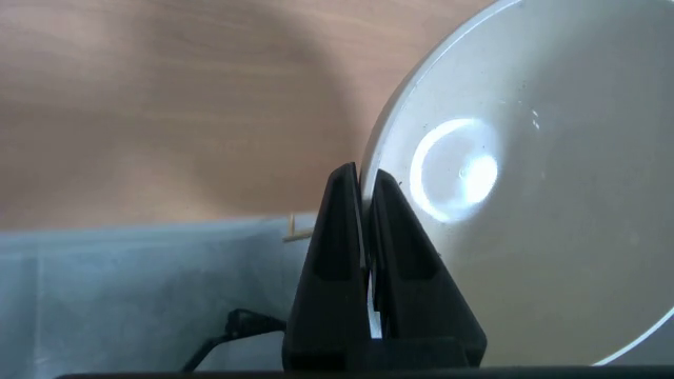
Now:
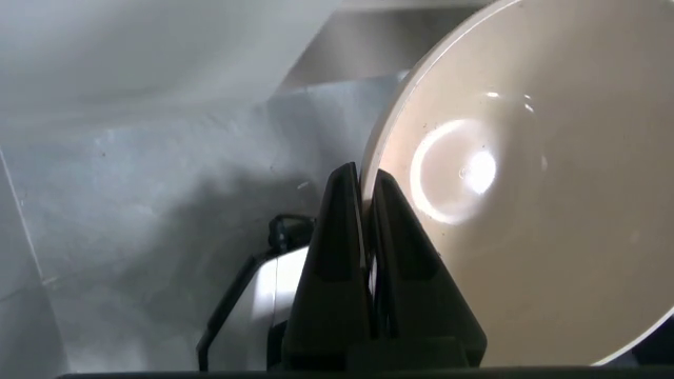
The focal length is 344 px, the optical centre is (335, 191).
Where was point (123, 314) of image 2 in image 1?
out of view
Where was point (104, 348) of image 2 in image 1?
out of view
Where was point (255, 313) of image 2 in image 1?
out of view
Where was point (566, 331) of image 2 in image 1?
out of view
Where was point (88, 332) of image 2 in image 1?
out of view
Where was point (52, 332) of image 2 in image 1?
out of view
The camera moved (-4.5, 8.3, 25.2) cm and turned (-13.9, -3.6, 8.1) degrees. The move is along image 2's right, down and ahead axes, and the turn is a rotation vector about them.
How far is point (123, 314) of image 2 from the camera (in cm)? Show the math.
Match in image 1: out of view, so can't triangulate
Estimated depth ≈ 64.2 cm
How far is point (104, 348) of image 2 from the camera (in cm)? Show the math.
Match in image 1: out of view, so can't triangulate
Estimated depth ≈ 63.8 cm
